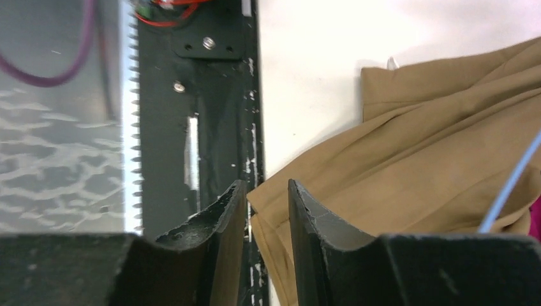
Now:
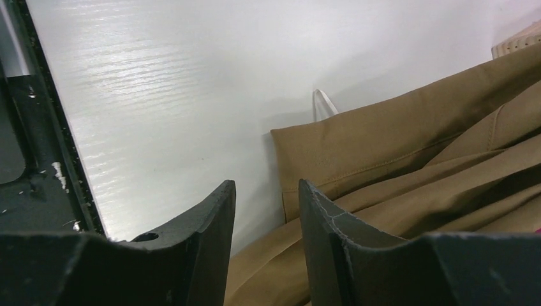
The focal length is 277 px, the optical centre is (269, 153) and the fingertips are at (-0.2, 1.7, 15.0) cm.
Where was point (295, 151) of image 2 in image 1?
[375, 81]
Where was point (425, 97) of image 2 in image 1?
[461, 63]
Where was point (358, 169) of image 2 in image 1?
[413, 98]
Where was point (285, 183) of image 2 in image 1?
[366, 98]
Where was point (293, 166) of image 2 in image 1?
[373, 89]
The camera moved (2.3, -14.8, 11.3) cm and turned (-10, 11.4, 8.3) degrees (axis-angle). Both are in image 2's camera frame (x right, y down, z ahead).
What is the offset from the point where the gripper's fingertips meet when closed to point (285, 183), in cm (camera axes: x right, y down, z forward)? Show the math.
Same point in image 1: (366, 98)
Lens distortion: small
With the camera's turn undone = (366, 98) rotated by (10, -11.4, -8.3) degrees = (299, 39)
Shift in y = 39 - 183 = -144 px
Pixels from centre = 39 - 153 = -114 px
Depth = (focal length · move down - pixels from centre · move ahead) / shift = (277 · (-14.8) - (-114) · 11.3) / (-144) = (-4099.6 - (-1288.2)) / (-144) = -2811.4 / (-144) = 19.5 cm
Right of the camera = (x - centre x) · depth / focal length = (285 - 269) · 19.5 / 277 = 1.1 cm
Down from the camera = (y - centre y) · depth / focal length = (183 - 153) · 19.5 / 277 = 2.1 cm
From the fingertips = (right, down, depth) - fingertips = (1.1, 2.1, 19.5) - (-0.2, 1.7, 15.0) = (1.3, 0.4, 4.5) cm
Between the fingers? no
